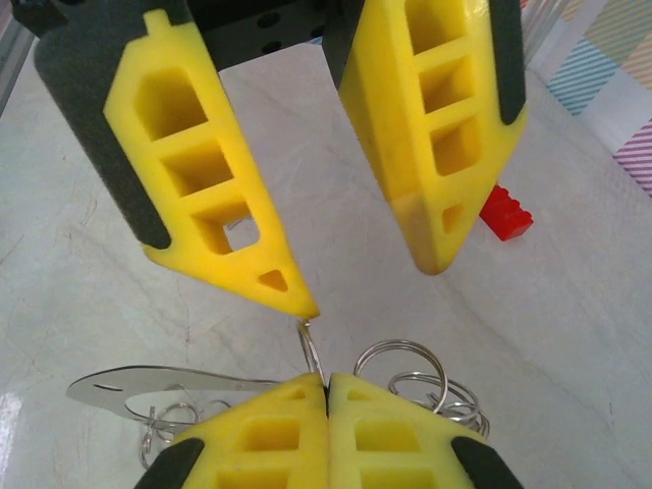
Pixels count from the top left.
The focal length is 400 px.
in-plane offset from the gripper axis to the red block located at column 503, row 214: 17.1 cm right and 6.9 cm down
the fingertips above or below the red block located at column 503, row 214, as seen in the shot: below
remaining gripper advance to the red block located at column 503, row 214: 28.7 cm
